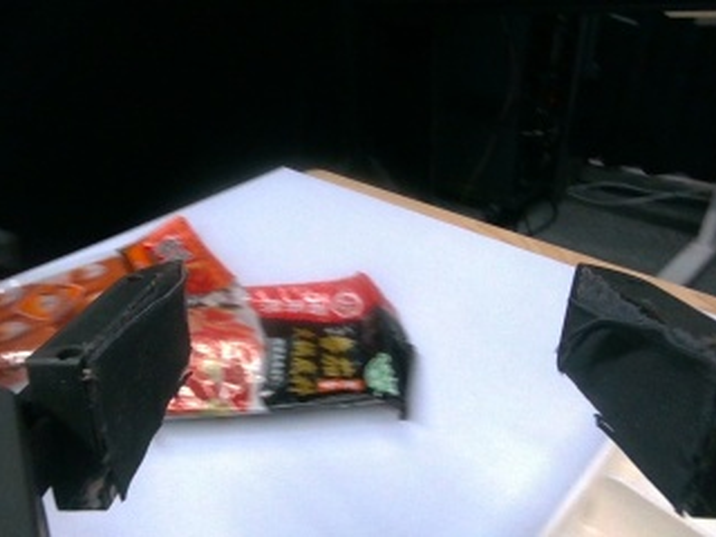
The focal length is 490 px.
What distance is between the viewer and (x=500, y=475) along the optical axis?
1.002 ft

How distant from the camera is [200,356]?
355mm

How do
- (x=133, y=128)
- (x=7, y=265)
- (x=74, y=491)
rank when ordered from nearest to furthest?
1. (x=74, y=491)
2. (x=7, y=265)
3. (x=133, y=128)

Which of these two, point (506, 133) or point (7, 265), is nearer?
point (7, 265)

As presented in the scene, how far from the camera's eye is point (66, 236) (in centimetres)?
114.8

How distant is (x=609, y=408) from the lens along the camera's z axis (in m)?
0.087

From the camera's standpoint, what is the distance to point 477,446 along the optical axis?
1.060 ft

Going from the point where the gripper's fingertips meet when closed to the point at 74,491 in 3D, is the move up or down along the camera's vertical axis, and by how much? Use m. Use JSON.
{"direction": "down", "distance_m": 0.025}

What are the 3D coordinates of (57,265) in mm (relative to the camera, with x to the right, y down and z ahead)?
(-362, -4, 560)

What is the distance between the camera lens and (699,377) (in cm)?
6.8

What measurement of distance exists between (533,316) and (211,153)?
118.9 centimetres

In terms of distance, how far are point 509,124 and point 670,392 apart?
169.4 cm

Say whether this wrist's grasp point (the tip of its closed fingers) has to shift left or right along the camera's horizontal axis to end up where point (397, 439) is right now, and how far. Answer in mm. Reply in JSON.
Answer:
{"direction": "right", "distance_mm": 25}

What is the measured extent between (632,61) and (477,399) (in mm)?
2041

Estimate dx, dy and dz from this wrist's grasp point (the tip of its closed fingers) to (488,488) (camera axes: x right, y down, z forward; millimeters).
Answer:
(77, 127, 185)

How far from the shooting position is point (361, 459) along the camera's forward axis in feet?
1.045

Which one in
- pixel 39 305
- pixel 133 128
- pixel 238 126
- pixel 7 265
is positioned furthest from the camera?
pixel 238 126

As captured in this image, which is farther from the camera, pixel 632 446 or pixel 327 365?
pixel 327 365

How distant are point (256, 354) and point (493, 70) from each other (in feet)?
4.625

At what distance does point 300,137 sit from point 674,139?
1454mm

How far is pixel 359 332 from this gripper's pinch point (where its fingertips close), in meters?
0.291

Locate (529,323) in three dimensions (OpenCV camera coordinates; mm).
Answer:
(145, 47, 423)

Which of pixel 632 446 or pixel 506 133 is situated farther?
pixel 506 133

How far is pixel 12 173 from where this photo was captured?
1.021m

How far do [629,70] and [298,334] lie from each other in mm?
2069

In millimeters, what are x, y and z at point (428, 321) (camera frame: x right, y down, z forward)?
(61, 46, 433)

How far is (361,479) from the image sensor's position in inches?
12.06
